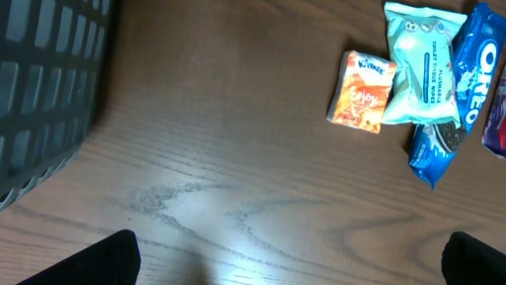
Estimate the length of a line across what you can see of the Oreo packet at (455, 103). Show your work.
Actual size ≈ 18.6 cm
Opposite edges: (421, 177), (497, 14)
Size in pixels = √((497 - 421)² + (177 - 14)²) = 180 px
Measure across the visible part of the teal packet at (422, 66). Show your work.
Actual size ≈ 11.6 cm
Opposite edges: (420, 123), (426, 8)
Size in pixels = √((426 - 420)² + (123 - 8)²) = 115 px
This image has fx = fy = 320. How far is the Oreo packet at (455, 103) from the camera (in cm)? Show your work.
Distance from the camera = focal length · actual size / size in pixels = 320 · 18.6 / 180 = 33.1 cm
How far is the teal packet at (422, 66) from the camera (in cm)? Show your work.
Distance from the camera = focal length · actual size / size in pixels = 320 · 11.6 / 115 = 32.3 cm
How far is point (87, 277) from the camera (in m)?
0.07
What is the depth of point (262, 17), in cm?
31.8
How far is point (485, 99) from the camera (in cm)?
37.0
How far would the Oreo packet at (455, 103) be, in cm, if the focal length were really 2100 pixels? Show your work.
Distance from the camera = focal length · actual size / size in pixels = 2100 · 18.6 / 180 = 217.0 cm
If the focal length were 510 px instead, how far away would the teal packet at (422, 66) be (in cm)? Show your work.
Distance from the camera = focal length · actual size / size in pixels = 510 · 11.6 / 115 = 51.4 cm
